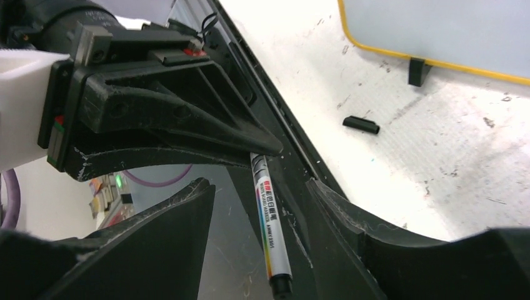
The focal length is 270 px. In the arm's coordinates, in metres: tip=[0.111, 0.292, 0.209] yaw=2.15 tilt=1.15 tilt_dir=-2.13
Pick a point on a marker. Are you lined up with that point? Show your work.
Marker: pixel (275, 250)
Spot straight below the gripper: (269, 182)
Gap right in the image ≈ 0.021 m
Gap up in the image ≈ -0.030 m
Image right, in the arm's axes = (cos(yaw), sin(yaw)) = (cos(2.15), sin(2.15)) = (-0.547, 0.837)
Image up, in the arm's axes = (-sin(yaw), cos(yaw)) = (-0.837, -0.547)
Move = gap right × image right + gap up × image up = 0.021 × (-0.547, 0.837) + (-0.030) × (-0.837, -0.547) = (0.014, 0.034) m
Goal = tip + move = (0.111, 0.292) + (0.014, 0.034) = (0.125, 0.326) m
Distance to move = √(0.014² + 0.034²) = 0.037 m
Lined up (within 0.02 m)? 0.037 ≥ 0.02, so no
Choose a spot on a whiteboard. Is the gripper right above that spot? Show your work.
Whiteboard: pixel (464, 34)
Spot straight below the gripper: (269, 182)
Gap right in the image ≈ 0.083 m
Gap up in the image ≈ 0.116 m
Image right, in the arm's axes = (cos(yaw), sin(yaw)) = (cos(2.15), sin(2.15)) = (-0.547, 0.837)
Image up, in the arm's axes = (-sin(yaw), cos(yaw)) = (-0.837, -0.547)
Move = gap right × image right + gap up × image up = 0.083 × (-0.547, 0.837) + 0.116 × (-0.837, -0.547) = (-0.142, 0.006) m
Goal = tip + move = (0.111, 0.292) + (-0.142, 0.006) = (-0.031, 0.298) m
Distance to move = √((-0.142)² + 0.006²) = 0.142 m
Lined up (within 0.02 m)? 0.142 ≥ 0.02, so no
